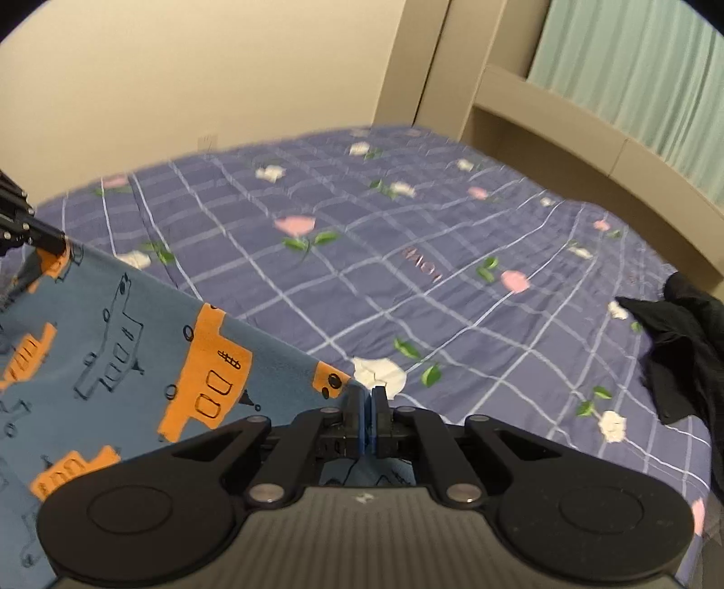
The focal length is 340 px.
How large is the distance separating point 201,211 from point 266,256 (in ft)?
0.434

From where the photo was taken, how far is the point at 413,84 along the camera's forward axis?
1.423 meters

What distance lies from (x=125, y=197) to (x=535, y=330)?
575mm

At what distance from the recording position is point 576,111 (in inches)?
39.15

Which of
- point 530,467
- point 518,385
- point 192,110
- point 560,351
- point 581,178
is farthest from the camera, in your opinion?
point 581,178

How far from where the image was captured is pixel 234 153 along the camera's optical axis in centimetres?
53.3

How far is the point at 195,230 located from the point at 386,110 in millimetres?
1643

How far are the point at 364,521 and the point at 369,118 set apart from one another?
1972 mm

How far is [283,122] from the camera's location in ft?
4.368

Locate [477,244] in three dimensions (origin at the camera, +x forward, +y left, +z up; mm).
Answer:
(494, -172, 110)

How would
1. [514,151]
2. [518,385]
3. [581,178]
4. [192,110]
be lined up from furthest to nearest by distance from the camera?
1. [514,151]
2. [581,178]
3. [192,110]
4. [518,385]

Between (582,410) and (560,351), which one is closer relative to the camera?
(582,410)

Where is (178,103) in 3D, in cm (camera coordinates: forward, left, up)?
(94.0, 71.1, 80.4)

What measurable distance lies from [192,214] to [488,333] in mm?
386

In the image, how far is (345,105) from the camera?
148.6cm

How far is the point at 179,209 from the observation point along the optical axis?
38.3 cm

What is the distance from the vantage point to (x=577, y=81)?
119.3 centimetres

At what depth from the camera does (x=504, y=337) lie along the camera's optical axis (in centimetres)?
34.0

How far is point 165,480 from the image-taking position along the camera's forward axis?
2.10 inches

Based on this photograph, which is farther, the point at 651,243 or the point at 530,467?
the point at 651,243

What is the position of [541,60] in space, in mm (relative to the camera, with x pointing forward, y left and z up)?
(1252, -962, 1393)

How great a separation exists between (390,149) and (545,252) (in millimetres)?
424

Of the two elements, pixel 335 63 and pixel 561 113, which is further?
pixel 335 63
